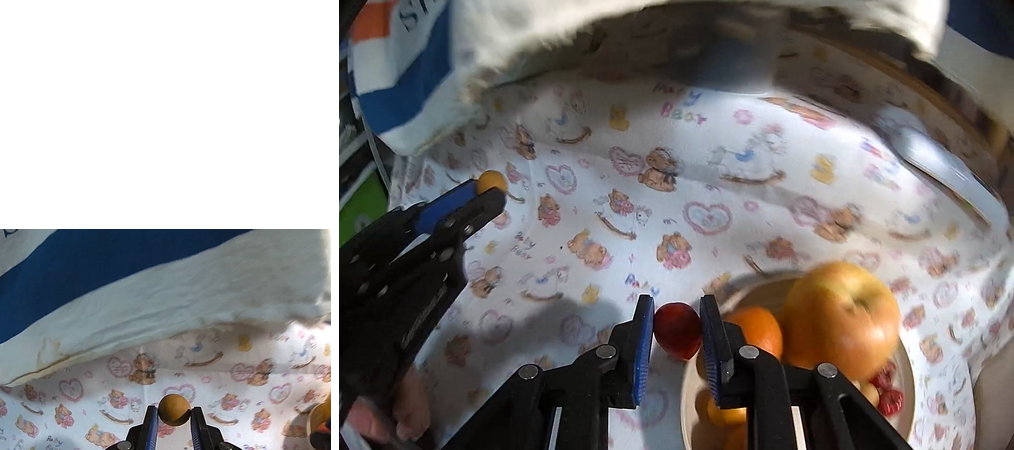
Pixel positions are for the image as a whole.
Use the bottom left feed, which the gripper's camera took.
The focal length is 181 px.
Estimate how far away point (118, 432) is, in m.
0.204
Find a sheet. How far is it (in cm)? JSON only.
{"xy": [102, 404], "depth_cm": 20.0}
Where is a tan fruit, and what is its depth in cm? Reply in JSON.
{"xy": [175, 410], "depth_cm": 11.7}
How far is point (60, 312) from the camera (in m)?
0.104
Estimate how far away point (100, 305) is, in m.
0.103
